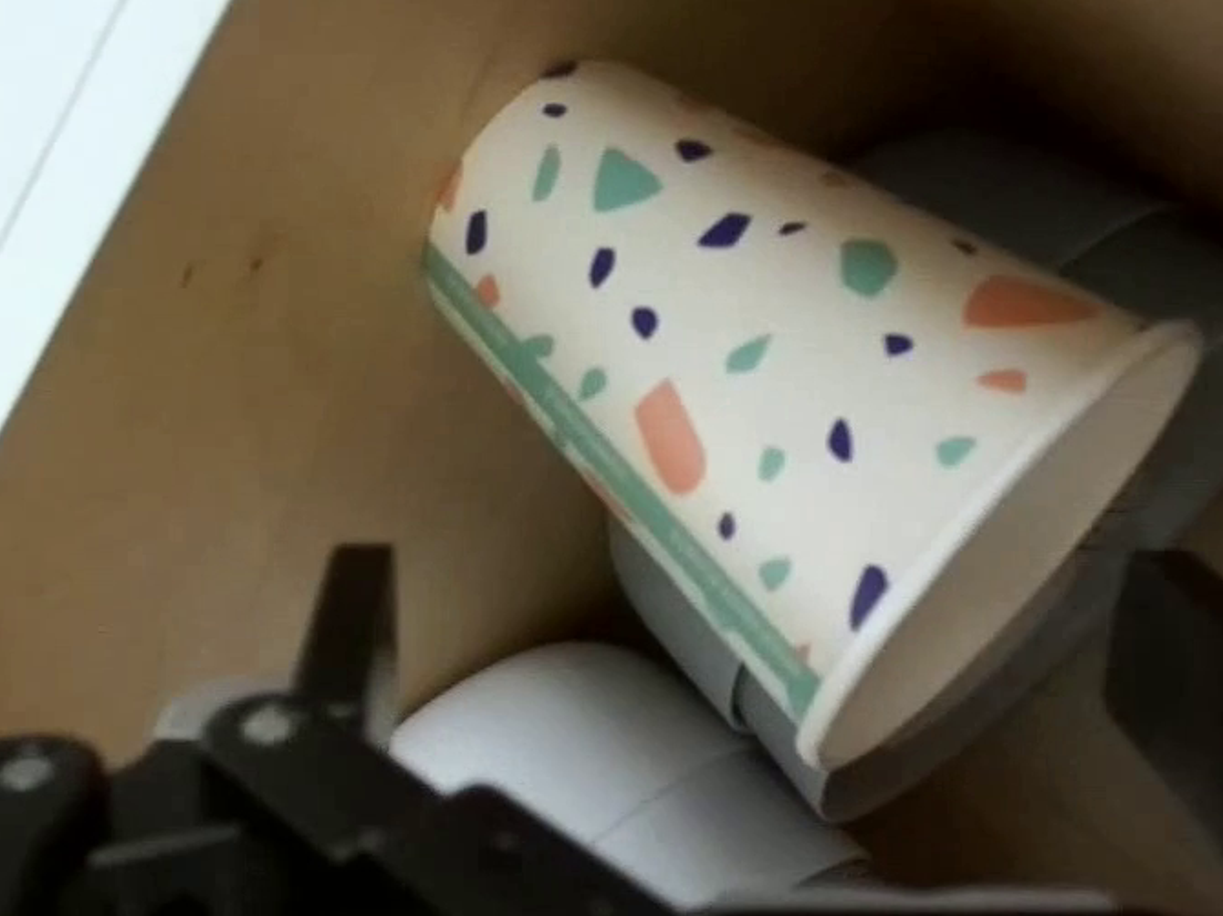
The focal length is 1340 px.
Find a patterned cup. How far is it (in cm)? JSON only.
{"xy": [853, 409], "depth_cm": 18.8}
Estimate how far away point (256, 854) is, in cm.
11.1
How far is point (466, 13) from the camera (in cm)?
21.9
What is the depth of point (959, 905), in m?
0.097
